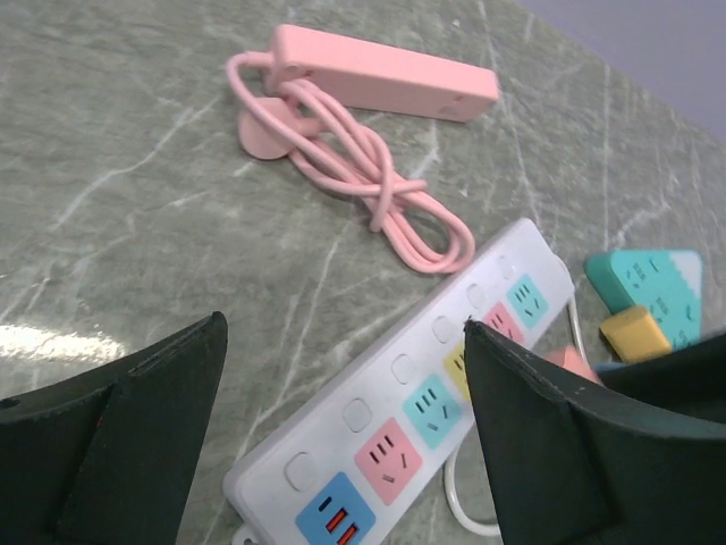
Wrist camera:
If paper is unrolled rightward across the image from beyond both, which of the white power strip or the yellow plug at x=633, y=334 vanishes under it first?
the white power strip
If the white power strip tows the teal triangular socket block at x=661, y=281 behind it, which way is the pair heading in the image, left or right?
left
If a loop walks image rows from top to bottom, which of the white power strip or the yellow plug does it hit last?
the white power strip
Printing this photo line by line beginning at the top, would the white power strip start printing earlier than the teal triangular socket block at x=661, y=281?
no
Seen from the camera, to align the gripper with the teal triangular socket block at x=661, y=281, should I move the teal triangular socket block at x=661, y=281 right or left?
left
